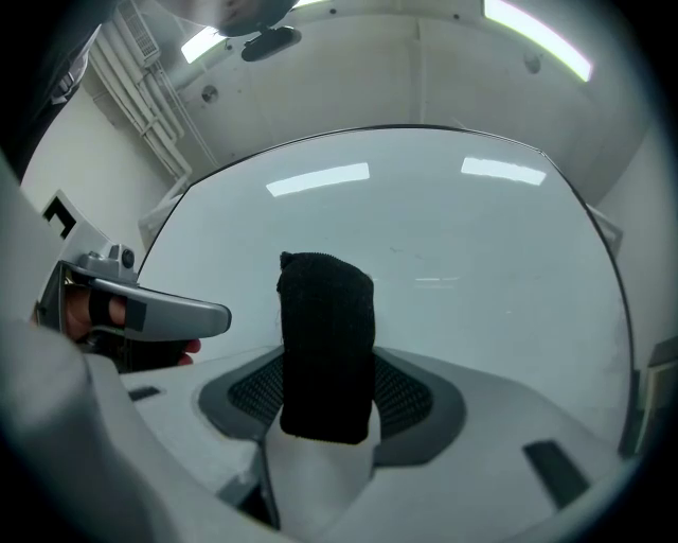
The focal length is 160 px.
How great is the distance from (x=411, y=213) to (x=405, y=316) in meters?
0.126

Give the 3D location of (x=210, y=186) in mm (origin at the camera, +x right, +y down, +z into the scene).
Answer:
(-389, -259, 388)

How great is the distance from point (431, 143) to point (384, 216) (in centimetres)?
24.6

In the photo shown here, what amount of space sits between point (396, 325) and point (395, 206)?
147 mm

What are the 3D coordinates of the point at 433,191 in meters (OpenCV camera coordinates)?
(0.139, -0.110, 0.192)

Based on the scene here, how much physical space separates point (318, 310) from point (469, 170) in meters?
0.328

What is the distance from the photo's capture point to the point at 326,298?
94 mm

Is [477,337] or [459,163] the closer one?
[477,337]

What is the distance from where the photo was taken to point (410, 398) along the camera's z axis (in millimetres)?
54

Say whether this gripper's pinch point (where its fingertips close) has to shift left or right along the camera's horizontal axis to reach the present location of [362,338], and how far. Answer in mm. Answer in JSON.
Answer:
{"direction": "right", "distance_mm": 24}

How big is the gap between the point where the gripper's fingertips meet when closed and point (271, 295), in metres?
0.097

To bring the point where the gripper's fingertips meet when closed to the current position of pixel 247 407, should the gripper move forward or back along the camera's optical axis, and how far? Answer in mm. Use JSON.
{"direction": "back", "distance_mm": 57}

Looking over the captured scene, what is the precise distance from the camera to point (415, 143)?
25.6cm

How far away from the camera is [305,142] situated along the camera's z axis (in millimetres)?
349

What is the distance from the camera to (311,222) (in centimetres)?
21.0

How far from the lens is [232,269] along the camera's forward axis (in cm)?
20.6

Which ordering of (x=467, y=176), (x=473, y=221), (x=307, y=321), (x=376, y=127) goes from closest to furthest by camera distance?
(x=307, y=321), (x=473, y=221), (x=467, y=176), (x=376, y=127)

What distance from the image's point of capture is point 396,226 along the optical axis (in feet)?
0.587

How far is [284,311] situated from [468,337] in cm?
15.6

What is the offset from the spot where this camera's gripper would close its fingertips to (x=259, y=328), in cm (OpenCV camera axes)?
(-7.7, 1.1, 5.3)

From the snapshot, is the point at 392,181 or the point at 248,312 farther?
the point at 392,181

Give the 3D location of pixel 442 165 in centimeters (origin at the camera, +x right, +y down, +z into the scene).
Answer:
(18.1, -17.6, 21.4)

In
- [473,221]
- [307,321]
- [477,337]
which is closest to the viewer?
[307,321]

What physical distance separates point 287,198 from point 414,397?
0.282 metres

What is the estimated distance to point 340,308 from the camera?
0.094 m

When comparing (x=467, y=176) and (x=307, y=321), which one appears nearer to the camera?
(x=307, y=321)

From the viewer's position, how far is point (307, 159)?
297mm
